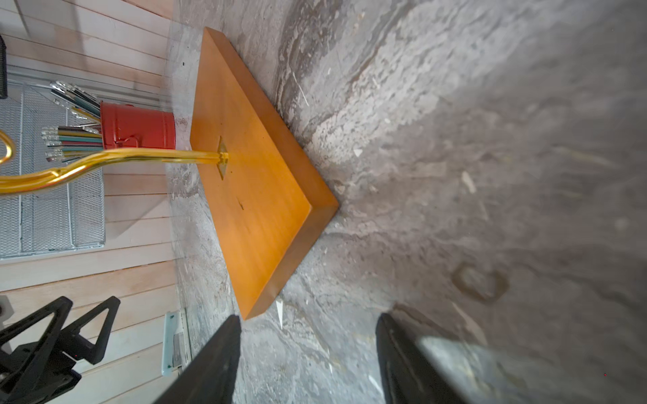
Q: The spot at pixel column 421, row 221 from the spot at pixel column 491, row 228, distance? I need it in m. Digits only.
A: 0.020
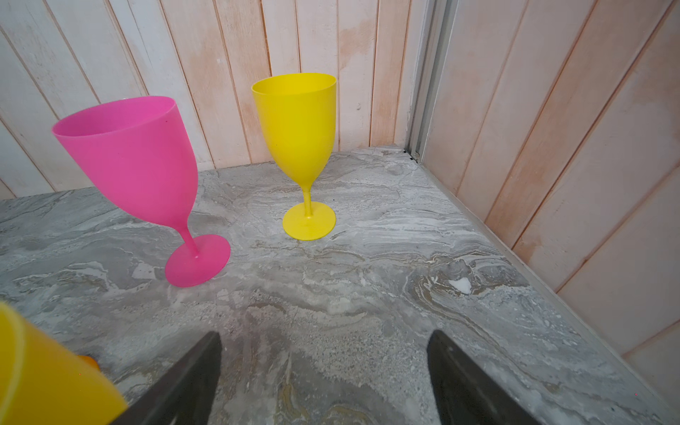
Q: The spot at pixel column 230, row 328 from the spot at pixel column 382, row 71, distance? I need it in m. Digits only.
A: 0.453
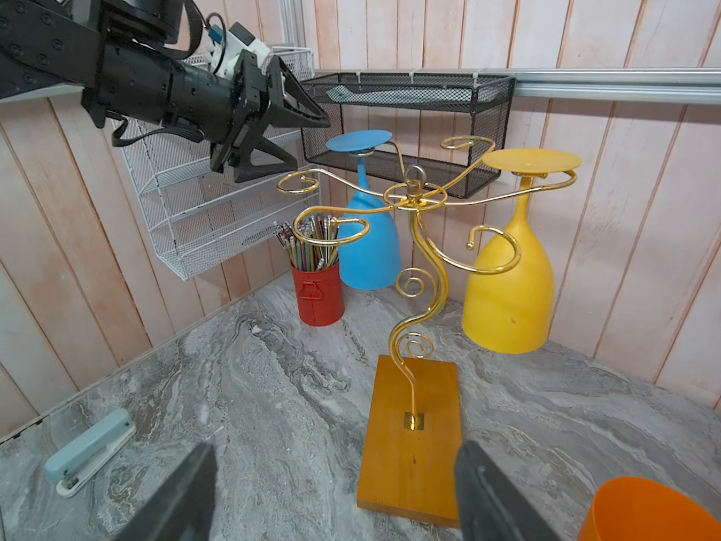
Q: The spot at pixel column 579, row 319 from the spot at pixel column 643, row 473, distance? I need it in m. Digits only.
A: 0.219
